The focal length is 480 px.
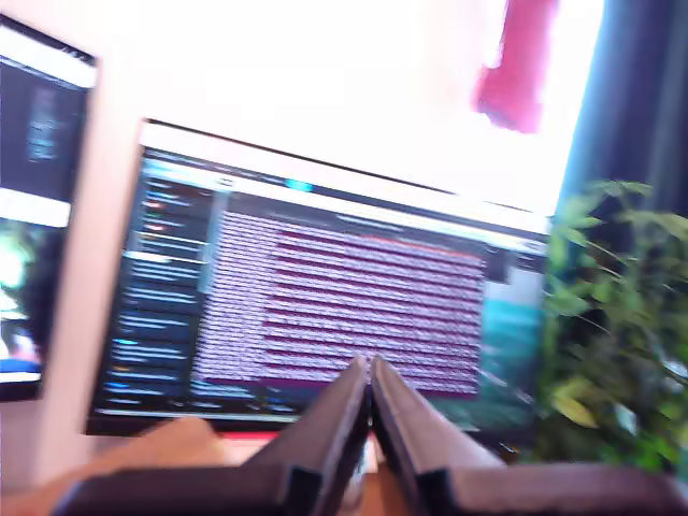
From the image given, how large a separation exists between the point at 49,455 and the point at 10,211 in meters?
0.293

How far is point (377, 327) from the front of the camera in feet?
1.980

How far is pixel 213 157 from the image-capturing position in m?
0.548

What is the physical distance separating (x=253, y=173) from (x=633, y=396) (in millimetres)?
611

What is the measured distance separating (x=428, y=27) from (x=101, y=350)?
0.606 m

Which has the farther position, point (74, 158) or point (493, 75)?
point (493, 75)

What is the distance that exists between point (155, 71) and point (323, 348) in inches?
14.94

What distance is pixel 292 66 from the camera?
2.083 ft

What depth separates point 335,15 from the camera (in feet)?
2.156

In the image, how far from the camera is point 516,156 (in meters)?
0.776

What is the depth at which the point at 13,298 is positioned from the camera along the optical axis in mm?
500

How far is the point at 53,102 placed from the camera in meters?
0.513

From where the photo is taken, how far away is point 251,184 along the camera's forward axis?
0.560 metres

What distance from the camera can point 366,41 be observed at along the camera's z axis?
0.674 meters

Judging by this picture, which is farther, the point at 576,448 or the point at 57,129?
the point at 576,448

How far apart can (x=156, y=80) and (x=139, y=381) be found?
344mm

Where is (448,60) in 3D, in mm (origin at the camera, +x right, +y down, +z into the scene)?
(137, -308, 723)

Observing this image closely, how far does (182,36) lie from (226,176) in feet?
0.610

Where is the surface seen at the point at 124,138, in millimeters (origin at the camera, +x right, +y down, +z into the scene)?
(-268, -150, 564)

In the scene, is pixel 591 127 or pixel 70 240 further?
pixel 591 127

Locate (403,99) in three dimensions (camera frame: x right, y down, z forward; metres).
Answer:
(0.068, -0.242, 0.697)
